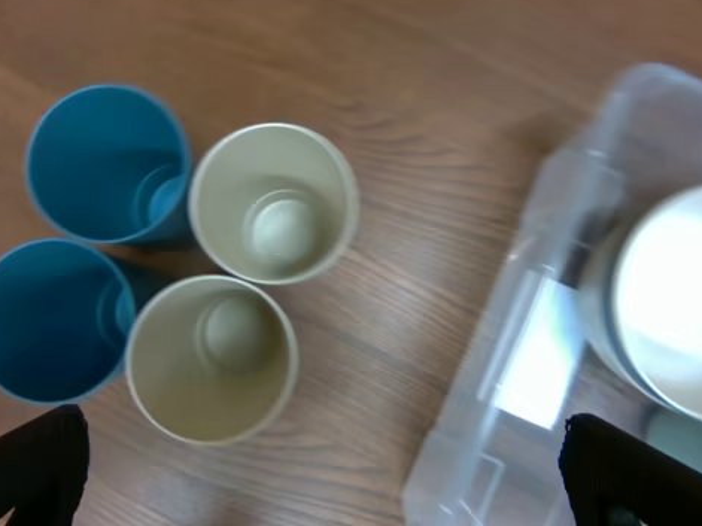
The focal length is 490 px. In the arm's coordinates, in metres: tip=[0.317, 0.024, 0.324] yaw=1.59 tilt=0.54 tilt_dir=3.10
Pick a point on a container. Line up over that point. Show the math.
Container: pixel (677, 136)
Spot straight below the gripper: (312, 326)
Offset right in the picture ≈ 0.267 m
Offset up in the picture ≈ 0.149 m
Picture right, in the arm's axes = (cos(yaw), sin(yaw)) = (cos(1.59), sin(1.59)) = (-0.019, 1.000)
Picture up, in the arm's axes = (-sin(yaw), cos(yaw)) = (-1.000, -0.019)
Move = offset right × picture right + offset up × picture up = 0.267 × (-0.019, 1.000) + 0.149 × (-1.000, -0.019) = (-0.154, 0.264) m
New position = tip + move = (0.317, 0.024) + (-0.154, 0.264) = (0.163, 0.288) m
Length of the move = √((-0.154)² + 0.264²) = 0.306 m
Lined up before the move (within 0.02 m)? 0.306 ≥ 0.02, so no
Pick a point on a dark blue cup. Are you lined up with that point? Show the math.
Dark blue cup: pixel (108, 152)
Spot straight below the gripper: (312, 326)
Offset right in the picture ≈ -0.146 m
Offset up in the picture ≈ 0.125 m
Picture right, in the arm's axes = (cos(yaw), sin(yaw)) = (cos(1.59), sin(1.59)) = (-0.019, 1.000)
Picture up, in the arm's axes = (-sin(yaw), cos(yaw)) = (-1.000, -0.019)
Move = offset right × picture right + offset up × picture up = -0.146 × (-0.019, 1.000) + 0.125 × (-1.000, -0.019) = (-0.122, -0.148) m
New position = tip + move = (0.317, 0.024) + (-0.122, -0.148) = (0.195, -0.124) m
Length of the move = √((-0.122)² + (-0.148)²) = 0.192 m
Lined up (within 0.02 m)? 0.192 ≥ 0.02, so no
